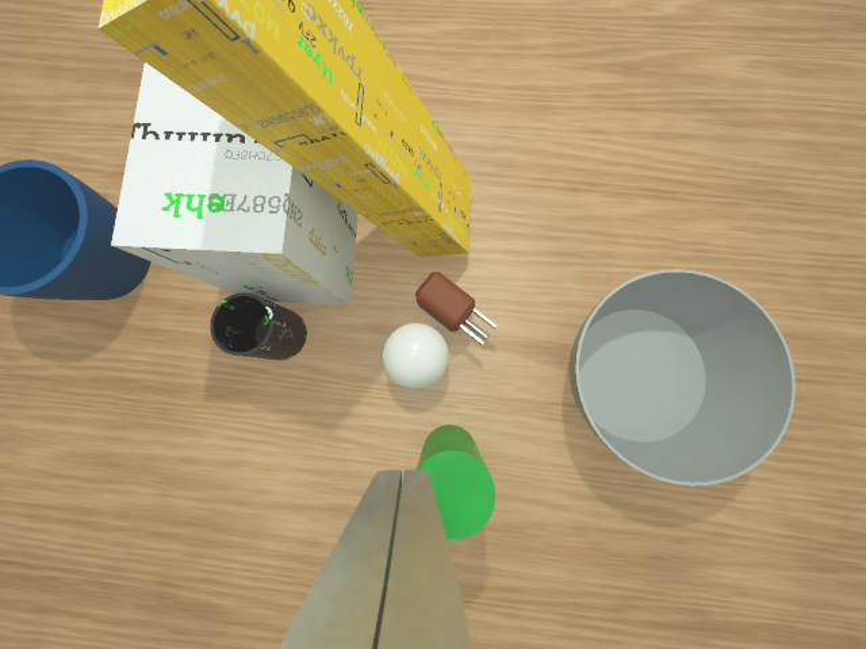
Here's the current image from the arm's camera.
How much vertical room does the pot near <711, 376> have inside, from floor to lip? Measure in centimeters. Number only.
5
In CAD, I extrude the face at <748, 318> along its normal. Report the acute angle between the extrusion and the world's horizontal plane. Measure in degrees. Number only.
9
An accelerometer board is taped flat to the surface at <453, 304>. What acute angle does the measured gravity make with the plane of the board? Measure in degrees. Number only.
90
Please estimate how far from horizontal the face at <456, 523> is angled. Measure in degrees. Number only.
0
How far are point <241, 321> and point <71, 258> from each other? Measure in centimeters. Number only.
9
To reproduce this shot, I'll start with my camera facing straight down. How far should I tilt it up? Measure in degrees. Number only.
8
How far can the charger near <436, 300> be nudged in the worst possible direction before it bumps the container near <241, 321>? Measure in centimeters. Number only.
8
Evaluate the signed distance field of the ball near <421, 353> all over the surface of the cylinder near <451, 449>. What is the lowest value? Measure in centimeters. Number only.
3
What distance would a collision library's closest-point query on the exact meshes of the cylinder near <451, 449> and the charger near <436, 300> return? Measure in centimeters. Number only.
5
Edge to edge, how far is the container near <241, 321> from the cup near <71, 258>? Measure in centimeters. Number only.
8
